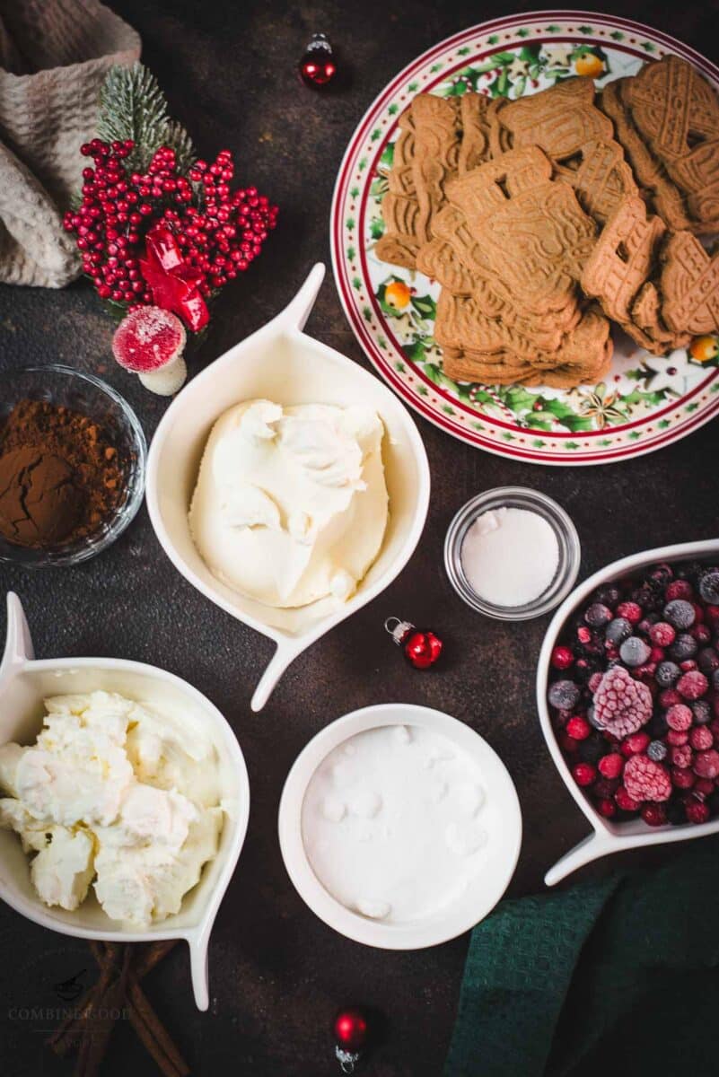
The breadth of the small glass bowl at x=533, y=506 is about 7.3 cm.
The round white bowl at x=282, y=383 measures 13.9 cm across.
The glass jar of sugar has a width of 7.3 cm.
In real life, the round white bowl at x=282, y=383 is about 21.7 cm long.
